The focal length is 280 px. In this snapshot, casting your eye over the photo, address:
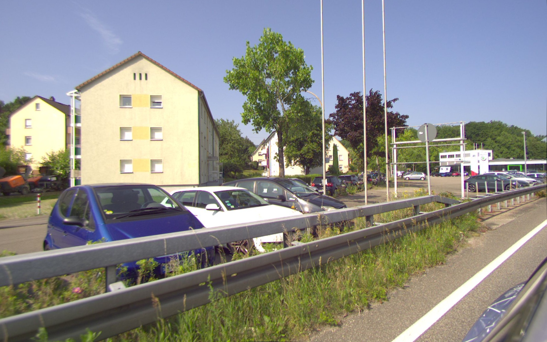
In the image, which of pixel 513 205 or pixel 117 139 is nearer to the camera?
pixel 513 205

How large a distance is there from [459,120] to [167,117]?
2078 cm

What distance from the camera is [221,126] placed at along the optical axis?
64.5 meters

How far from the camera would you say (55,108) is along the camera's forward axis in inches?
1881

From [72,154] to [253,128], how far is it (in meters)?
19.9

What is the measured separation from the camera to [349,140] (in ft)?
94.0

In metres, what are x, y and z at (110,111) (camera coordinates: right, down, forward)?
(-12.98, -4.41, 23.10)

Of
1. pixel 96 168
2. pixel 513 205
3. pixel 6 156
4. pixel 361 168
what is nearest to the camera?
pixel 513 205

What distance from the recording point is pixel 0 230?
999 cm

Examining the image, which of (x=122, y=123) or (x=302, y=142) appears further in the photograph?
(x=302, y=142)

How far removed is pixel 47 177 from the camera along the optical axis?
27.7m

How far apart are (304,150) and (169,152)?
2429 centimetres

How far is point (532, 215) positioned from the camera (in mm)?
9496

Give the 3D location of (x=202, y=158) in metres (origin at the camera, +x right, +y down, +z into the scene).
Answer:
(-6.42, -0.87, 27.15)

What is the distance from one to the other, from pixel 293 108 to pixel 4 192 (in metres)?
24.8

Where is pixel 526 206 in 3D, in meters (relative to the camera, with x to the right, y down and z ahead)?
(10.78, 1.57, 11.87)

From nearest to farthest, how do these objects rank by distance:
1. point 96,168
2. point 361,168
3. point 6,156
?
1. point 96,168
2. point 361,168
3. point 6,156

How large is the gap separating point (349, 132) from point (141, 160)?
18.4 meters

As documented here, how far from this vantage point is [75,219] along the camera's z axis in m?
4.09

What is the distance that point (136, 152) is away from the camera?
76.3ft

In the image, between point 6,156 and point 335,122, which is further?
point 6,156

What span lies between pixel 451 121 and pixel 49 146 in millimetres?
57047

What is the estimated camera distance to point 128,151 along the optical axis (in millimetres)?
23191
